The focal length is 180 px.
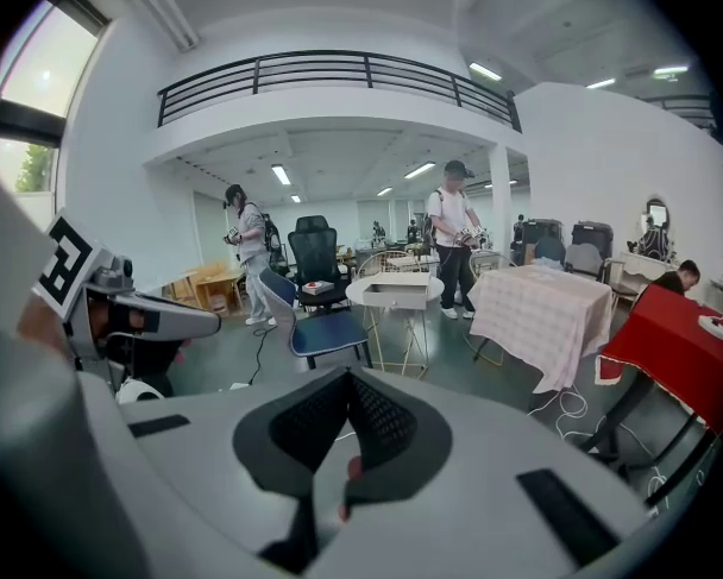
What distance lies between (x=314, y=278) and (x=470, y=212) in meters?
1.748

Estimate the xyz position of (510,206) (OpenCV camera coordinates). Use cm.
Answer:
(260.5, -140.4, 243.0)

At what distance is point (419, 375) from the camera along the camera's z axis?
3.657 ft

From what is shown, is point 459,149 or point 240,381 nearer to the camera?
point 240,381

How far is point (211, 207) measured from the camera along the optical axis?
3183mm

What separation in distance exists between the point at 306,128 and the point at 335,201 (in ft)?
10.113

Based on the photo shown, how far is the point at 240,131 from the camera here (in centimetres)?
138.3

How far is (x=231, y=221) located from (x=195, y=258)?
2.280 meters

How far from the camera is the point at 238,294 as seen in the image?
2.710 metres

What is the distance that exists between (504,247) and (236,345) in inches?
162.70

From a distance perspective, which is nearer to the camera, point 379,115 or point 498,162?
point 379,115

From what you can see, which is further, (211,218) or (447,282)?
(211,218)

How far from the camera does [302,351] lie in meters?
0.815

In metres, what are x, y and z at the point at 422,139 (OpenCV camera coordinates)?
(1.167, -2.749, 2.625)

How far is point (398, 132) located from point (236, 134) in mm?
2480

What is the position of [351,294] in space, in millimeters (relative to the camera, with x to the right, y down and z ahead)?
(-48, 23, 855)

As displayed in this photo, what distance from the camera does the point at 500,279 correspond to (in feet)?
2.869

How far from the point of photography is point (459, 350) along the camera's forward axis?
4.316 feet

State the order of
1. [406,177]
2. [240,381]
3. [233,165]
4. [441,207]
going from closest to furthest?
[240,381]
[441,207]
[233,165]
[406,177]

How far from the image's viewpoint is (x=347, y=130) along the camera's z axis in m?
2.213

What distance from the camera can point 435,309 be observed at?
80.36 inches

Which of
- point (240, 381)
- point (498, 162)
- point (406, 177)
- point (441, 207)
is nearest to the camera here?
point (240, 381)

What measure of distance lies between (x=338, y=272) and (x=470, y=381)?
1528mm
